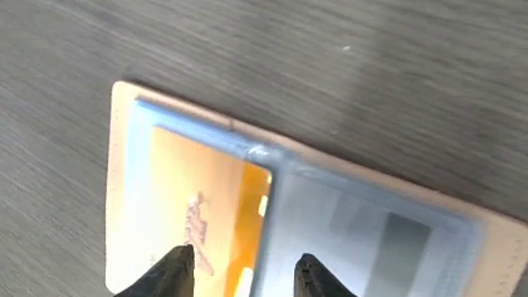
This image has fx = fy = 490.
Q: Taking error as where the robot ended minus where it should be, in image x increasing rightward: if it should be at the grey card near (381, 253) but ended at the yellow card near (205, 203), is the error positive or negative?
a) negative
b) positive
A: a
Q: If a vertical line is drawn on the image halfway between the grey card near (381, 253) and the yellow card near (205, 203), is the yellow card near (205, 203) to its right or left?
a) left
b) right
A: a
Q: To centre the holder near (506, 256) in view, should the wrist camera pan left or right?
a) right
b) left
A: a
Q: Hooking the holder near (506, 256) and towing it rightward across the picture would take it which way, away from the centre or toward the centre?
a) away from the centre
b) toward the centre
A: a
